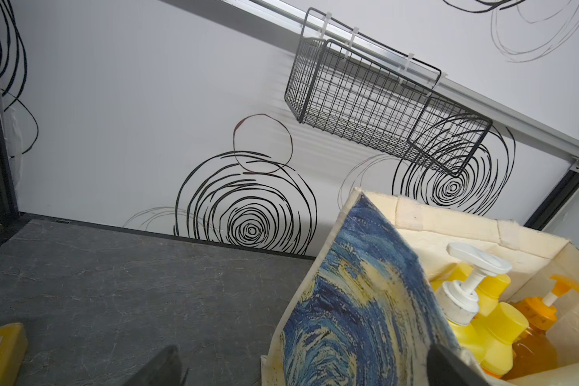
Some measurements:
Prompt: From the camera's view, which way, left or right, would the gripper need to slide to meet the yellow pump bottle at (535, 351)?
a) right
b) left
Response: a

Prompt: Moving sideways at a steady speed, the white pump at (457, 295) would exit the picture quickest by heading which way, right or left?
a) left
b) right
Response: b

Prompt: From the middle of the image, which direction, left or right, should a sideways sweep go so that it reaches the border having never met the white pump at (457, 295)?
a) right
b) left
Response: b

